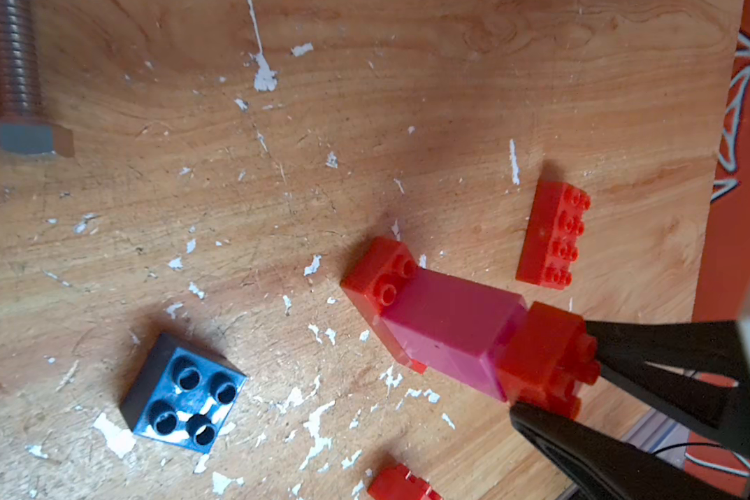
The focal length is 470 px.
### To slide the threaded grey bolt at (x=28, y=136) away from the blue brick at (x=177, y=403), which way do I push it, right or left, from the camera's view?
left

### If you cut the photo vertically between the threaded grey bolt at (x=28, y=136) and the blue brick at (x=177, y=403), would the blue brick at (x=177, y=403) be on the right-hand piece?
yes

